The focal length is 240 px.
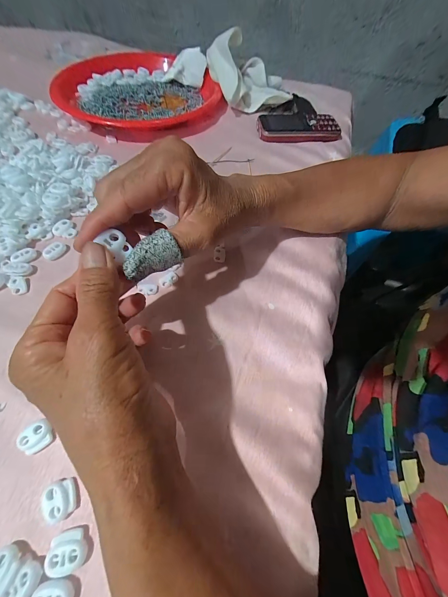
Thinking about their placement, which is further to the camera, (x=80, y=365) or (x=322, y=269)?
(x=322, y=269)

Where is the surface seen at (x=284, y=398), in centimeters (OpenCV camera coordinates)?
(4.8, 8.0, 19.1)

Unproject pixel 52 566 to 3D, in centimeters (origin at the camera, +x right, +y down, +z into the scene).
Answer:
(-9.8, 15.3, 13.6)

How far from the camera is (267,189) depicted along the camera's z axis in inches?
8.25

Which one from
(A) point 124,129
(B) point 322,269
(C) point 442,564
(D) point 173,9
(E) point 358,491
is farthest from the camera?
(D) point 173,9

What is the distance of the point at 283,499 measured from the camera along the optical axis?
6.17 inches

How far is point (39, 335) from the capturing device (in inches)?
5.09

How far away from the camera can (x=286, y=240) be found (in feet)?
0.880

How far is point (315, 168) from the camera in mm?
255

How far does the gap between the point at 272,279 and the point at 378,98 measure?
28.33 inches

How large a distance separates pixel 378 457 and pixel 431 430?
61 millimetres

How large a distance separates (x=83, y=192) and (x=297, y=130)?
30.9 cm

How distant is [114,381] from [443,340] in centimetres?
22.8

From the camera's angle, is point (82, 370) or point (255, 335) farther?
point (255, 335)

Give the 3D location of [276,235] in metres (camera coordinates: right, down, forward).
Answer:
(0.058, -0.070, 0.267)

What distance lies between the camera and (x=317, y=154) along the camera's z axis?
13.68 inches

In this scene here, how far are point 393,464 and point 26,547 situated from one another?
0.250 meters

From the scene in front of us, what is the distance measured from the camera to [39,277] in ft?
0.770

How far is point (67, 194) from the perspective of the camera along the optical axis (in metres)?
0.266

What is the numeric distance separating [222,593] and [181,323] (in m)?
0.160

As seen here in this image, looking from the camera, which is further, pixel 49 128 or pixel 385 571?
pixel 49 128

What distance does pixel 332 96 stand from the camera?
45.0 cm

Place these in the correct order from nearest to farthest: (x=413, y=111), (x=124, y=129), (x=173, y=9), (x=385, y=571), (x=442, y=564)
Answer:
(x=442, y=564) < (x=385, y=571) < (x=124, y=129) < (x=173, y=9) < (x=413, y=111)
